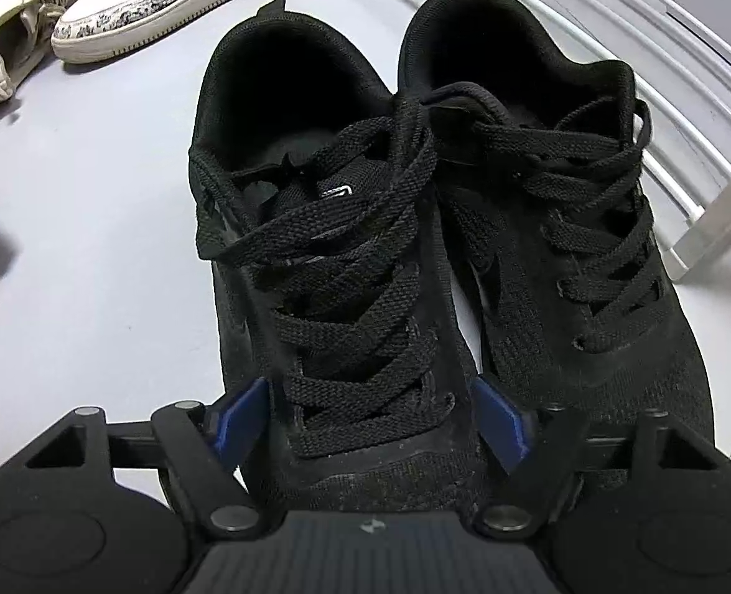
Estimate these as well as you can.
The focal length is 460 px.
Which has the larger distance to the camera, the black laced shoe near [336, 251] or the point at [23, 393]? point at [23, 393]
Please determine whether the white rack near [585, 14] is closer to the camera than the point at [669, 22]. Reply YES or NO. NO
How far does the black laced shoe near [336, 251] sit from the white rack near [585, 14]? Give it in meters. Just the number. 0.432
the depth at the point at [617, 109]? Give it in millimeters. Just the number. 155
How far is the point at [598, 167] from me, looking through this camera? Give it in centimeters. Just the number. 13.9
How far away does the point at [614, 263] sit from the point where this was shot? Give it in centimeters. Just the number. 14.8
